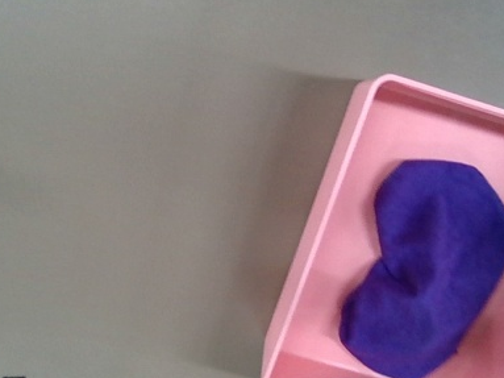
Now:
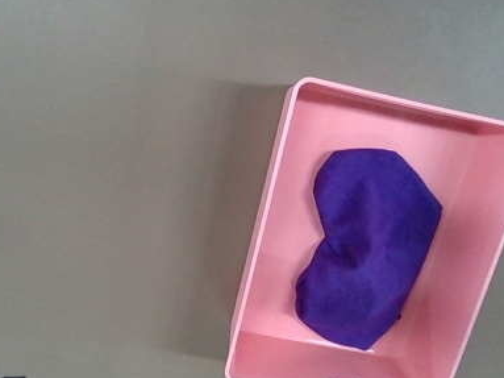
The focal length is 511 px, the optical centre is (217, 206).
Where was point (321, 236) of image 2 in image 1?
[377, 255]
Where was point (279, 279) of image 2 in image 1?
[325, 298]
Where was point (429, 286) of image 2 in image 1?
[494, 321]
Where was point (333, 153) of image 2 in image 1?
[402, 162]
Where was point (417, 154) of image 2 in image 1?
[500, 172]
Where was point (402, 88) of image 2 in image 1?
[491, 94]
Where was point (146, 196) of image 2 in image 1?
[184, 193]
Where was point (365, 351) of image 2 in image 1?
out of view
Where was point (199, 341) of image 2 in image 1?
[227, 355]
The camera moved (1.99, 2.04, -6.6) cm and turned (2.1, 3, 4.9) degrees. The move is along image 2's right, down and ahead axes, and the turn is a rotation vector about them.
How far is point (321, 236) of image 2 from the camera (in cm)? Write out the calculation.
Same point in image 1: (377, 255)
Lens distortion: small
With the camera's turn undone = (377, 255) rotated by (-2.1, -3, -4.9) degrees = (353, 260)
Parallax in x = 353 - 321 = 32 px
Pixels from centre = 353 - 217 = 136 px
Depth = (focal length * move right - pixels from centre * move ahead) / parallax = (511 * 1.99 - 136 * (-6.6)) / 32 = (1016.89 - (-897.6)) / 32 = 1914.49 / 32 = 59.8 cm
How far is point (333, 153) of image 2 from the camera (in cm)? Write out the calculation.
Same point in image 1: (402, 162)
Lens distortion: small
With the camera's turn undone = (402, 162) rotated by (-2.1, -3, -4.9) degrees = (368, 167)
Parallax in x = 368 - 333 = 35 px
Pixels from centre = 368 - 217 = 151 px
Depth = (focal length * move right - pixels from centre * move ahead) / parallax = (511 * 1.99 - 151 * (-6.6)) / 35 = (1016.89 - (-996.6)) / 35 = 2013.49 / 35 = 57.5 cm
